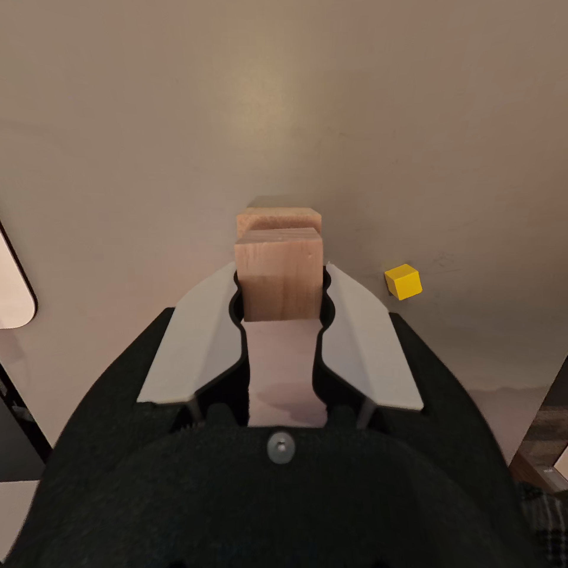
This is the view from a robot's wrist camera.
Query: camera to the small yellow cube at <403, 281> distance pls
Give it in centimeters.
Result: 19.2 cm
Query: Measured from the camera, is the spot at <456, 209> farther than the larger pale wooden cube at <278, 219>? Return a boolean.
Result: true
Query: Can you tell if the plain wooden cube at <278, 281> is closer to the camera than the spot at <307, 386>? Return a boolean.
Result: true
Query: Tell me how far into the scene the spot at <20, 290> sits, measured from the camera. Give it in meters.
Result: 0.199 m
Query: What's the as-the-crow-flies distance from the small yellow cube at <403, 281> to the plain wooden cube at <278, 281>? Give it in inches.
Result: 5.1 in
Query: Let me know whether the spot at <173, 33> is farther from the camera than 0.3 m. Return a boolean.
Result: false
